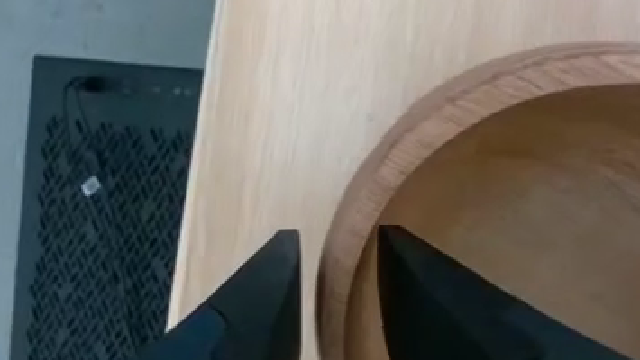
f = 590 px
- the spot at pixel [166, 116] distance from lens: 53.5cm
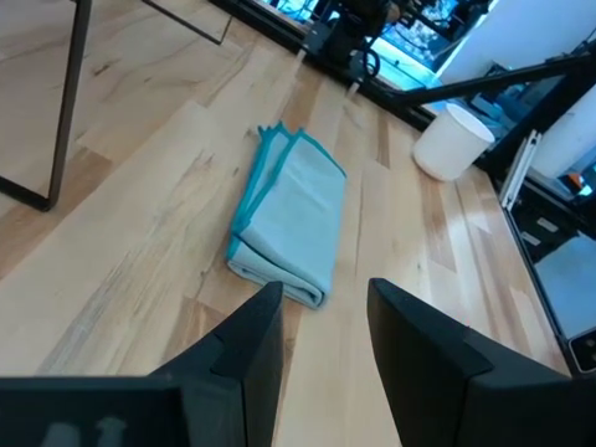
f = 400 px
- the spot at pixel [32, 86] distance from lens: 32.3cm
